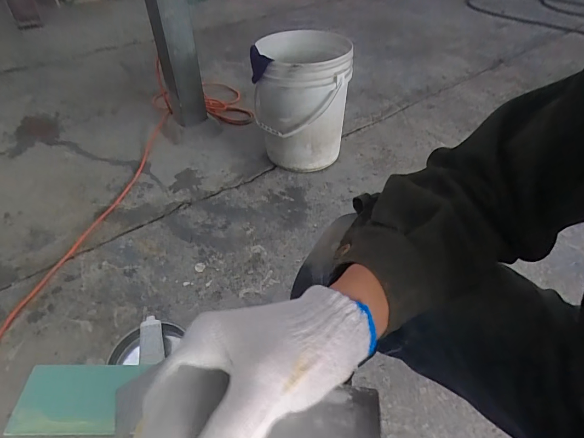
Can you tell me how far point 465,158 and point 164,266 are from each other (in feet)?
2.67

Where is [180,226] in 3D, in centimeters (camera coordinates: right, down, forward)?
(-32.5, 2.3, 104.7)

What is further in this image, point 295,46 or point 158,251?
point 295,46

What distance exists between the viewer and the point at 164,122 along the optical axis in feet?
4.53

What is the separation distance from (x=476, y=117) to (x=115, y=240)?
57.41 inches

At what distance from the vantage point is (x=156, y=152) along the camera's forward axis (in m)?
1.32

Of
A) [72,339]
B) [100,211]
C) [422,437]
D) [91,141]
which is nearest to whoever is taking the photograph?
[422,437]

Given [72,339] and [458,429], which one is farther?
[72,339]

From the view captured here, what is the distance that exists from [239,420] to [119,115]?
1607mm

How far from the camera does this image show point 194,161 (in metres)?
1.27

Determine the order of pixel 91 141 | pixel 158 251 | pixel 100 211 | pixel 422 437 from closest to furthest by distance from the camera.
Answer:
pixel 422 437, pixel 158 251, pixel 100 211, pixel 91 141

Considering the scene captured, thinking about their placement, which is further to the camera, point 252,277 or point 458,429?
point 252,277

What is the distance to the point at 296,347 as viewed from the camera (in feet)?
0.58

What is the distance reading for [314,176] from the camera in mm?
1227

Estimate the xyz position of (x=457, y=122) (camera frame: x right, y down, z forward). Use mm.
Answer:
(683, -400, 1484)

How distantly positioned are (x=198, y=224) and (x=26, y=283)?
44.4 cm

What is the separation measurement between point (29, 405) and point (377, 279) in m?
0.62

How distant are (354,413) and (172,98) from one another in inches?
53.03

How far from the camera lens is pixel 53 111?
149.3cm

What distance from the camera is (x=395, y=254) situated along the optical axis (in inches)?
10.11

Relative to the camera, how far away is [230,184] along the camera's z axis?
1.19 meters

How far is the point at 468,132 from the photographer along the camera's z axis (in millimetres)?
1447

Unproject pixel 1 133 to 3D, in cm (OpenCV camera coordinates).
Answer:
(-108.2, -31.8, 133.9)
